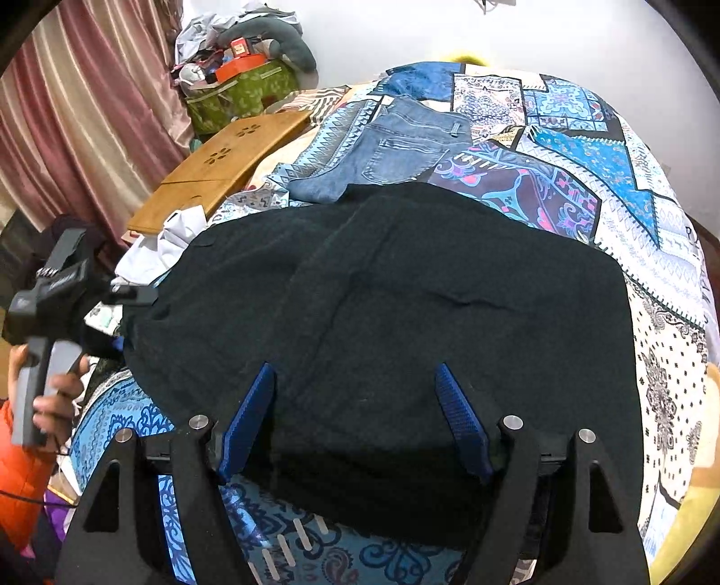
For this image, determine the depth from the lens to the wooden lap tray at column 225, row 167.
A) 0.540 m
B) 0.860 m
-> A
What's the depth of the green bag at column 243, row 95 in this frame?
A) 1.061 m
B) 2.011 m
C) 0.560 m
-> A
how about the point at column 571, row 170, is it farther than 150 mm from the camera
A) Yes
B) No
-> A
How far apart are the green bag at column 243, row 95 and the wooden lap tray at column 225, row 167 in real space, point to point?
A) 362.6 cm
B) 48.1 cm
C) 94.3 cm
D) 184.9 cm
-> C
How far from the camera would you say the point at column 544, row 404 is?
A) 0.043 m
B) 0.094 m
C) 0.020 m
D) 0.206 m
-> B
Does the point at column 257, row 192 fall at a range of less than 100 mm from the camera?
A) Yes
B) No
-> B
